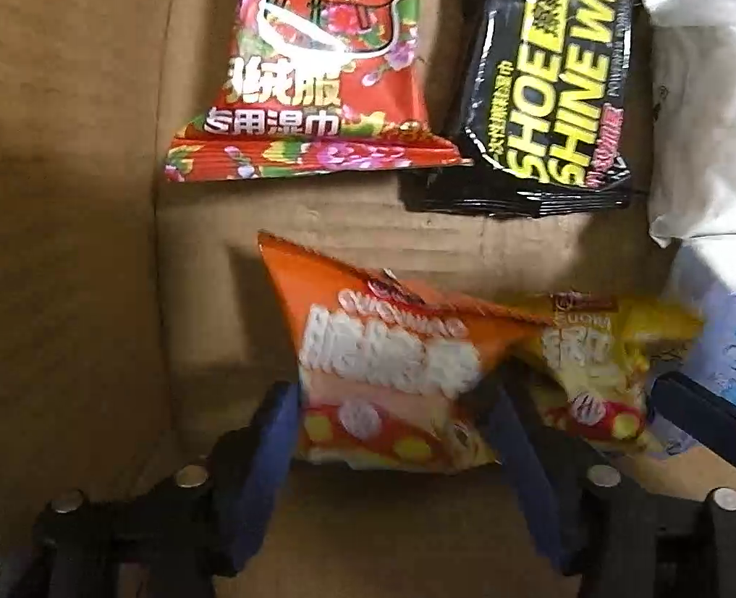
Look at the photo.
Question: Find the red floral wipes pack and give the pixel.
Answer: 326,28

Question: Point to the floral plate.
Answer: floral plate not visible

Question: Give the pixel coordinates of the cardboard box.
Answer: 51,144

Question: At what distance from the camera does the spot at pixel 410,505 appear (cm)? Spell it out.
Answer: sixteen centimetres

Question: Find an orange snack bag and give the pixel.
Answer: 384,368

